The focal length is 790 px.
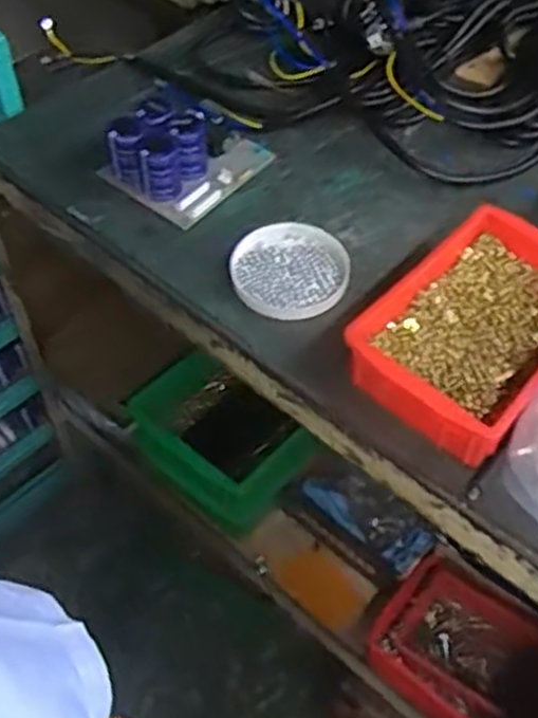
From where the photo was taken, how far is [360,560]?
93.1 centimetres

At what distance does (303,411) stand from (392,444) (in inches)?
3.02

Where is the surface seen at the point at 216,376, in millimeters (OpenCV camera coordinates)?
(-64, 21, 1017)

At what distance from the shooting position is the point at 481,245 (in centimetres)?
65.9

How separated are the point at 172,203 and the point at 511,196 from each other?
1.089 feet

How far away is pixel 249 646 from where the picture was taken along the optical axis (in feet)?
4.165

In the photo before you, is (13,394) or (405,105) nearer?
(405,105)

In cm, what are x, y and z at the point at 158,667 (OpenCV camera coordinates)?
(-16.7, 47.9, 127.8)

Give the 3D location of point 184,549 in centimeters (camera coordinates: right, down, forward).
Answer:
(-13.2, 30.7, 131.8)

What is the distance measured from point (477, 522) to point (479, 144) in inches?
16.64

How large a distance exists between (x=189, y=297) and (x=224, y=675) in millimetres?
789

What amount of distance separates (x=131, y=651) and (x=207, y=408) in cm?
49.8

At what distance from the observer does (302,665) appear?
4.070ft

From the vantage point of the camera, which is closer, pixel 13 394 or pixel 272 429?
pixel 272 429

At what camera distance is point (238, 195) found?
74.7 centimetres

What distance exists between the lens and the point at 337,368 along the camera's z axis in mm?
629

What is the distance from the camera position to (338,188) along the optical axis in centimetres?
76.4

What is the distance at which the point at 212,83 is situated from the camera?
833mm

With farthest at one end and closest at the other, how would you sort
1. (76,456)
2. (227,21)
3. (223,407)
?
(76,456) > (223,407) > (227,21)

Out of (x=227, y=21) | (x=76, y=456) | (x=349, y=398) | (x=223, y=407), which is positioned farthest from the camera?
(x=76, y=456)

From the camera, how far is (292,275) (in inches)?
27.01

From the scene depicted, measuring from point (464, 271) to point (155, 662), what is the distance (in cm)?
90.1

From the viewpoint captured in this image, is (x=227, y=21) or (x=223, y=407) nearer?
(x=227, y=21)
